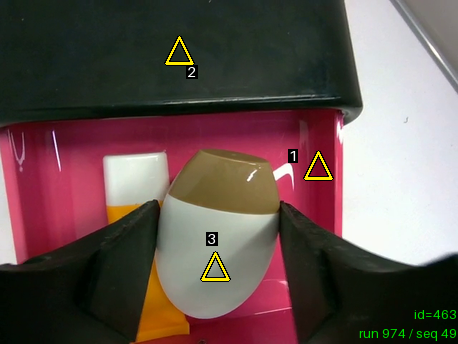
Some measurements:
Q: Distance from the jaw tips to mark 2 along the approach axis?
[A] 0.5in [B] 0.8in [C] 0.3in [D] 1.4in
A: D
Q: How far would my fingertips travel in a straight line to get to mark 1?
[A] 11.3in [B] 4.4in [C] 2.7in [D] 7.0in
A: C
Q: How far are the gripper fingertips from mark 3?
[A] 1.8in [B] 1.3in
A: B
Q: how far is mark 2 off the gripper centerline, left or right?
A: 0.6in left
